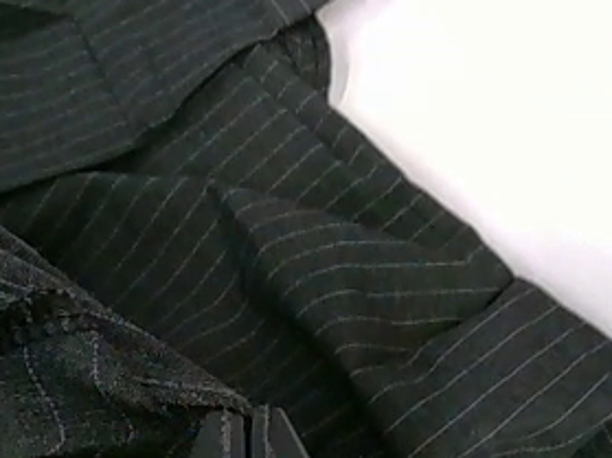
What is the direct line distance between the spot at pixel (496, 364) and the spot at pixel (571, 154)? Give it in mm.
154 mm
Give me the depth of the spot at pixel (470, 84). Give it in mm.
Looks like 447 mm.
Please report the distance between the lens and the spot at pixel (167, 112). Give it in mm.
Approximately 409 mm.
